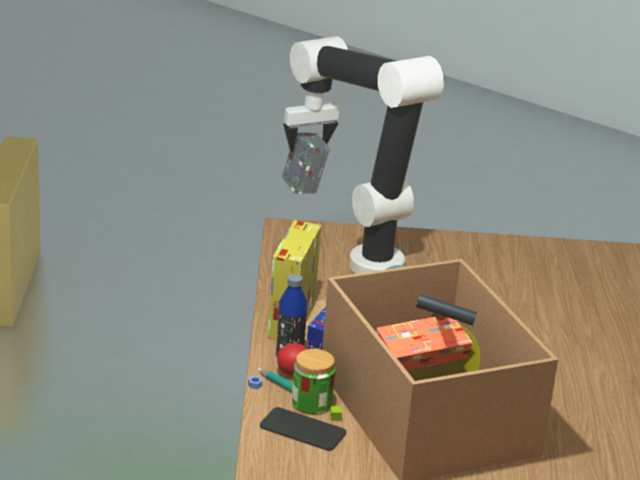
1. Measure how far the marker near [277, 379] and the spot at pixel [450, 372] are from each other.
0.36 m
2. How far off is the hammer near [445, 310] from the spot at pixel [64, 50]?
4.06 m
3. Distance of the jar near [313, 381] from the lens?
3.06 m
